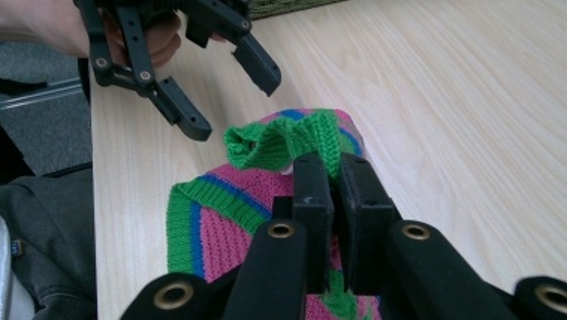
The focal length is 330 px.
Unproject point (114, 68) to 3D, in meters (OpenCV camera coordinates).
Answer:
(-0.095, -0.052, 0.185)

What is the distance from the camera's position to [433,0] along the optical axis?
0.371 metres

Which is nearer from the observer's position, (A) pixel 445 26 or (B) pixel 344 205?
(B) pixel 344 205

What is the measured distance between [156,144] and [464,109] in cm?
27.1

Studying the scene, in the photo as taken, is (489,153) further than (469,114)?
No

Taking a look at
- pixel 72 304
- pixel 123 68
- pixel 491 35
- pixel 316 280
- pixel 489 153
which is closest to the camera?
pixel 316 280

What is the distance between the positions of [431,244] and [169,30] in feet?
0.780

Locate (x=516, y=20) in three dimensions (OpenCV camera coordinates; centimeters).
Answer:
(26.0, -15.6, 34.6)

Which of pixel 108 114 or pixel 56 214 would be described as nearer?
pixel 108 114

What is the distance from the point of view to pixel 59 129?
1.149 metres

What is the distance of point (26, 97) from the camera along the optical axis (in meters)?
1.235

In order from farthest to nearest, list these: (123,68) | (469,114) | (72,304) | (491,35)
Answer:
1. (491,35)
2. (72,304)
3. (469,114)
4. (123,68)

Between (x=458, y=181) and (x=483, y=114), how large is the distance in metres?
0.078

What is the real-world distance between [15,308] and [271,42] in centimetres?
33.4

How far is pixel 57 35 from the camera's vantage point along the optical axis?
233mm

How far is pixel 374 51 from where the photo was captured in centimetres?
32.9

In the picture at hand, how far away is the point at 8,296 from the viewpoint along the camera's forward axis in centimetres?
28.4

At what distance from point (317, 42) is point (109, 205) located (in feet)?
0.810

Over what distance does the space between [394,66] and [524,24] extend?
0.167 m

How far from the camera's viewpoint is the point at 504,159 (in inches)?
10.00

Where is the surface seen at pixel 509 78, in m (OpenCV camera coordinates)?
(0.217, -0.078, 0.300)

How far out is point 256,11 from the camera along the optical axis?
35.7 centimetres

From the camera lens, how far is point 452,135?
0.269 m
